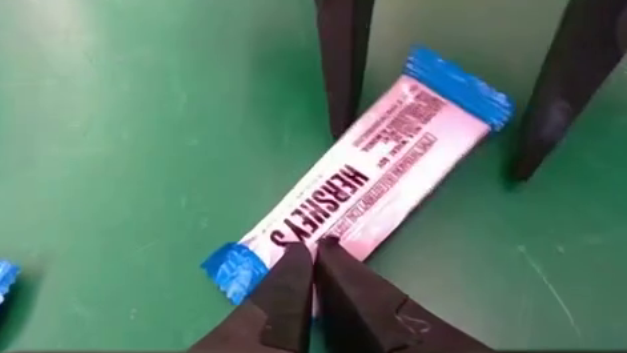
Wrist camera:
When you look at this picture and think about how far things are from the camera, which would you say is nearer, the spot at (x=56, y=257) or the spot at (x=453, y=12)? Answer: The spot at (x=56, y=257)
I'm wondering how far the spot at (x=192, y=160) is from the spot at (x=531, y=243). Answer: Approx. 102 mm
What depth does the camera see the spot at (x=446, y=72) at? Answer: Approx. 134 mm
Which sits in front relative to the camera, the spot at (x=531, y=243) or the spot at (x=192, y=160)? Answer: The spot at (x=531, y=243)
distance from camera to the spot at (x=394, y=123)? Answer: Approx. 131 mm
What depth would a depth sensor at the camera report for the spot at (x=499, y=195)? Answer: Approx. 124 mm
